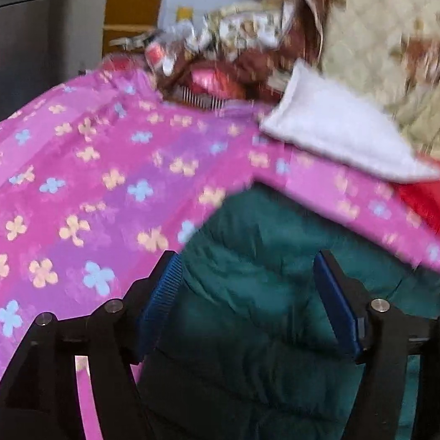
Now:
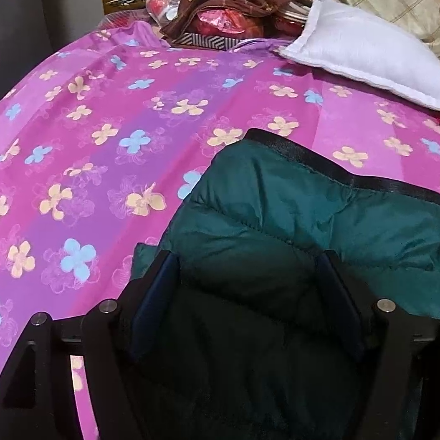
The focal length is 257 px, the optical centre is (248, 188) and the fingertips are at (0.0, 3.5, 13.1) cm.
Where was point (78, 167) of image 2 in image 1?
[93, 205]
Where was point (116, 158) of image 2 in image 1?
[126, 202]
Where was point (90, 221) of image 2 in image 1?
[108, 250]
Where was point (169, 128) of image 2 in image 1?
[168, 183]
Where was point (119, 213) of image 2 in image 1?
[132, 247]
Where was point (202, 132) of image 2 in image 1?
[195, 191]
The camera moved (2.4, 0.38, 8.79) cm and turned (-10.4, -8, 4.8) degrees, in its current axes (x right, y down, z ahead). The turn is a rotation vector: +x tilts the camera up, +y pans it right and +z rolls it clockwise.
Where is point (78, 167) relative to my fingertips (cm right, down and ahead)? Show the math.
In image 1: (93, 205)
Lens distortion: too large to triangulate
Depth ≈ 24.1 cm
Right of the camera ≈ -19.0 cm
Down from the camera ≈ -2.3 cm
Offset = (right, down, depth) - fingertips = (-19.0, -2.3, 24.1) - (0.0, 3.5, 13.1) = (-19.0, -5.8, 11.0) cm
Between the fingers? no
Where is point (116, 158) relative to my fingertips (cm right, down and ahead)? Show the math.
In image 1: (126, 202)
Lens distortion: large, but it mostly cancels out here
With the camera's turn undone = (126, 202) rotated by (10.4, 8, -4.8) degrees = (167, 164)
Disparity in x = 167 - 116 = 51 px
Pixels from centre = 167 - 248 = -81 px
Depth = (focal length · move right - pixels from centre · move ahead) / disparity = (257 · 2.4 - (-81) · 8.79) / 51 = (616.8 - (-711.99)) / 51 = 1328.79 / 51 = 26.1 cm
Right of the camera ≈ -14.9 cm
Down from the camera ≈ -3.4 cm
Offset = (right, down, depth) - fingertips = (-14.9, -3.4, 26.1) - (0.0, 3.5, 13.1) = (-14.9, -6.9, 13.0) cm
Between the fingers? no
